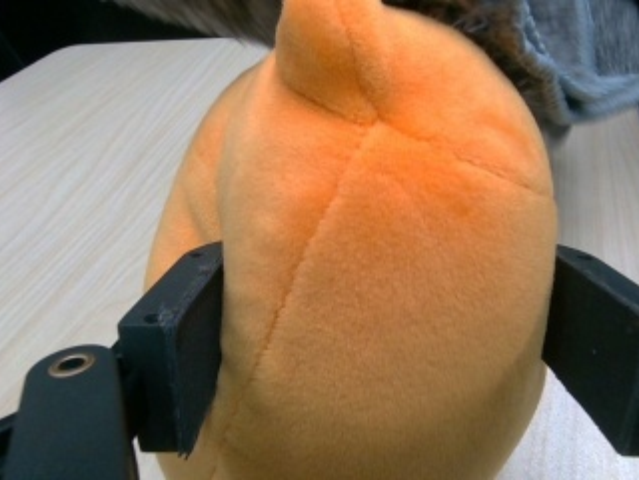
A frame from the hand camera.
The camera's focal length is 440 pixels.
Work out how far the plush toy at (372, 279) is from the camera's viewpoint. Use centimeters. approx. 7.0 cm
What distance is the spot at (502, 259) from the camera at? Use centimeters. approx. 7.1 cm
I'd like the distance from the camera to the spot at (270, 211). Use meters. approx. 0.073 m
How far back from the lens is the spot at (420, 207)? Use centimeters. approx. 7.0 cm
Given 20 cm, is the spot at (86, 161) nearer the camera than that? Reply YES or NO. NO
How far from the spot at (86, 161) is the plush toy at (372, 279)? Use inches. approx. 12.6 in
